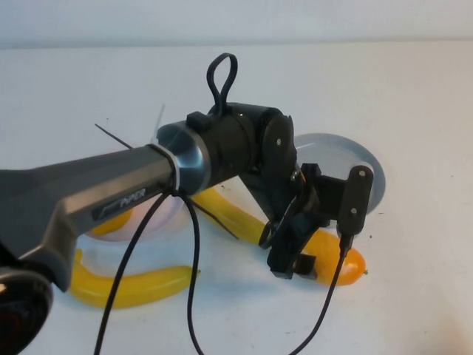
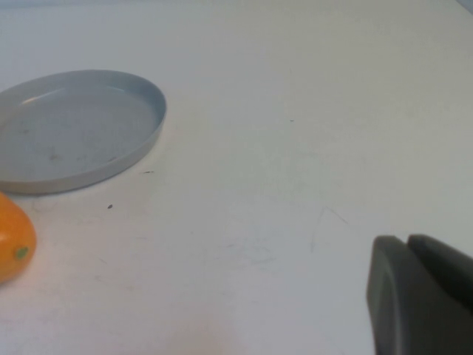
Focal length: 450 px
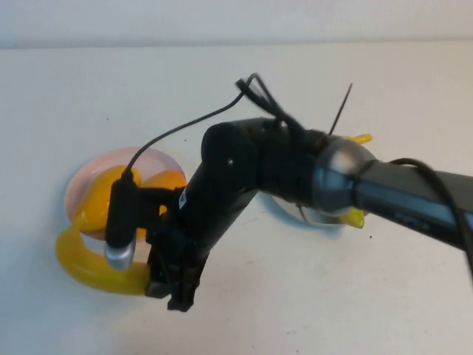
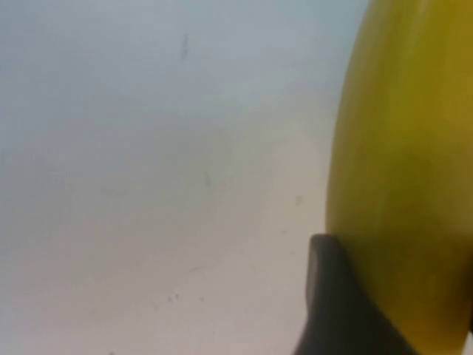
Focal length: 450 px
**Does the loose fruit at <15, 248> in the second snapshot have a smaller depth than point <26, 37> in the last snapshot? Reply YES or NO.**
NO.

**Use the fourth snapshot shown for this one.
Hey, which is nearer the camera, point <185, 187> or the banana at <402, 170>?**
The banana at <402, 170>.

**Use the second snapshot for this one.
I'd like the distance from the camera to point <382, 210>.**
Approximately 34.0 centimetres.

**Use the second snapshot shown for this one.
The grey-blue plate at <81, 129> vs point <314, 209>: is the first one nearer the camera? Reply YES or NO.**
NO.

